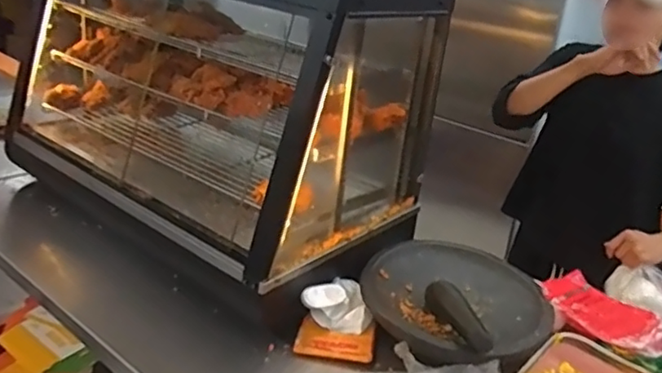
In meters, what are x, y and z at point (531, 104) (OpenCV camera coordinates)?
(0.432, -0.176, 1.221)

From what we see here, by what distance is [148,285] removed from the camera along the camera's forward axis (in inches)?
47.95

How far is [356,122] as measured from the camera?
1.035 meters

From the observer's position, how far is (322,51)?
860 mm

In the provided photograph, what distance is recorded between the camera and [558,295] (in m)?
1.059

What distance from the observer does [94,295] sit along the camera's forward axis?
1351 mm

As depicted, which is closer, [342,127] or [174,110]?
[342,127]

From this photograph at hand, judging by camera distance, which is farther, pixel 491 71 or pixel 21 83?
pixel 491 71

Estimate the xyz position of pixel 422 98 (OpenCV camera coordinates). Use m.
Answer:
(0.182, -0.174, 1.129)

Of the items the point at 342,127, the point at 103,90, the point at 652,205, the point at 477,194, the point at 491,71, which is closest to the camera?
the point at 342,127

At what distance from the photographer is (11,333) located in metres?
1.382

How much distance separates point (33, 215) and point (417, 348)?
87.3cm

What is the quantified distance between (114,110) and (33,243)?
349 mm

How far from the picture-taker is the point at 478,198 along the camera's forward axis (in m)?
2.679

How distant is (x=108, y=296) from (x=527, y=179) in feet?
3.289

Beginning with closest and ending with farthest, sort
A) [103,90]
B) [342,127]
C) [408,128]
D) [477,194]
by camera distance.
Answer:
[342,127], [408,128], [103,90], [477,194]

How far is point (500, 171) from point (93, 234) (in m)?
1.858

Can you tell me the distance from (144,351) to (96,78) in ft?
2.056

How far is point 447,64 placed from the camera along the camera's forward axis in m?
2.274

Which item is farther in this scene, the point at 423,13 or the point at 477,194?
the point at 477,194

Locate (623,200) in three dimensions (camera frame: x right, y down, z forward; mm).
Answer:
(637, 30, 1235)

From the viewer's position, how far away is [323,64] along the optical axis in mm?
863

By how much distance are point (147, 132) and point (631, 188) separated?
1.086 m
